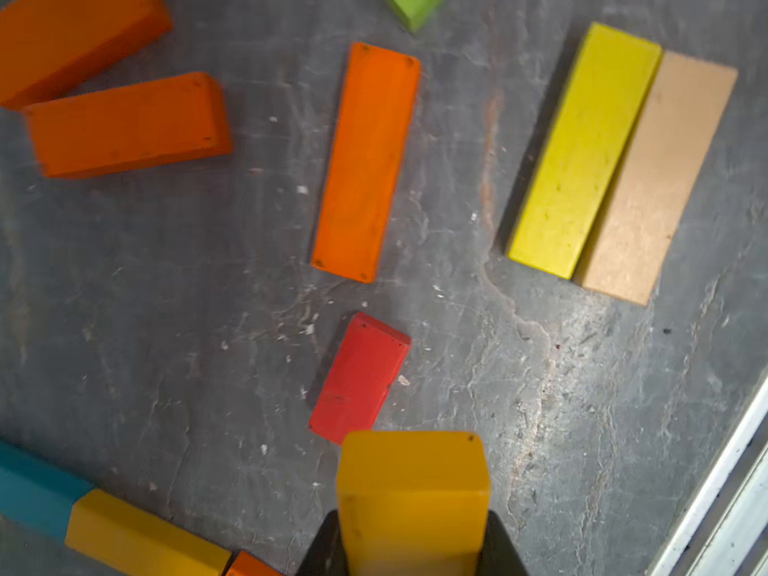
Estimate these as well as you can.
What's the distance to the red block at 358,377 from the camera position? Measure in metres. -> That's 0.177 m.
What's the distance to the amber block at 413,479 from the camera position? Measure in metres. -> That's 0.072 m.
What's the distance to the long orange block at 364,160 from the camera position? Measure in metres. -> That's 0.159 m.
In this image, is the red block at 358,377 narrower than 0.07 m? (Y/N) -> Y
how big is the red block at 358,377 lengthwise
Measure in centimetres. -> I'd put the red block at 358,377 at 6.1 cm.
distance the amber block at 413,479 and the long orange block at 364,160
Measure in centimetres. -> They're about 12.8 cm apart.
